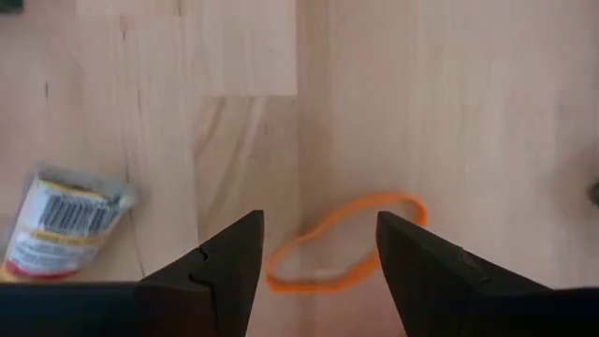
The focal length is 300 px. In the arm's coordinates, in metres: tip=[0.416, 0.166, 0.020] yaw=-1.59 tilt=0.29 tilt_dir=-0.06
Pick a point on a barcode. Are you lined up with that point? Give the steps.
Barcode: pixel (59, 223)
Spot straight below the gripper: (320, 207)
Error right in the image ≈ -0.093 m
Error up in the image ≈ 0.000 m
Image right, in the arm's axes = (cos(yaw), sin(yaw)) = (cos(-1.59), sin(-1.59)) = (-0.019, -1.000)
Image up, in the arm's axes = (-sin(yaw), cos(yaw)) = (1.000, -0.019)
Move = error right × image right + error up × image up = -0.093 × (-0.019, -1.000) + 0.000 × (1.000, -0.019) = (0.002, 0.093) m
Goal = tip + move = (0.416, 0.166) + (0.002, 0.093) = (0.418, 0.259) m
Length of the move = √(0.002² + 0.093²) = 0.093 m
Lined up (within 0.02 m)? 0.093 ≥ 0.02, so no
